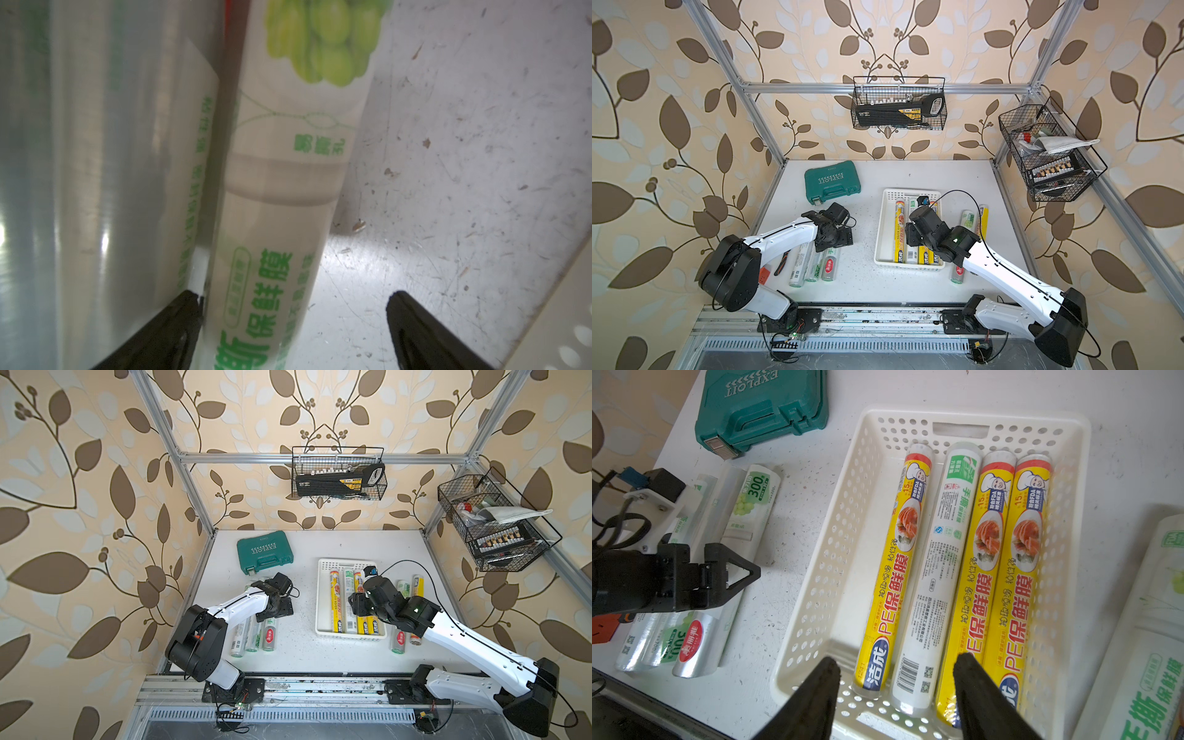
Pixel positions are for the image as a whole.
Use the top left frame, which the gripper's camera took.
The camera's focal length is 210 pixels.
1. What is the depth value of pixel (274, 287) (centimeters)?
7.2 centimeters
2. how far is it pixel (162, 270) to pixel (451, 343)
[centimeters]
10.4 centimeters
3. farther from camera: pixel (162, 270) or pixel (530, 275)?
pixel (530, 275)
4. Is pixel (451, 343) nearer the camera than pixel (536, 26), or is it the reverse?
pixel (451, 343)
